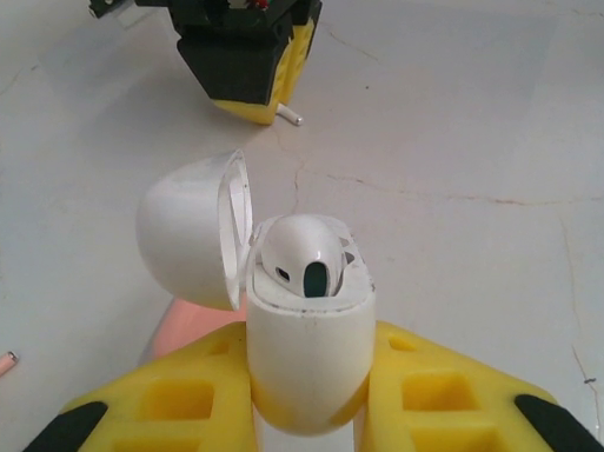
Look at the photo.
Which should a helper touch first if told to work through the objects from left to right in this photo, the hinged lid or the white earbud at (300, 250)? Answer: the hinged lid
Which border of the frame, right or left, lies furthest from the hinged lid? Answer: right
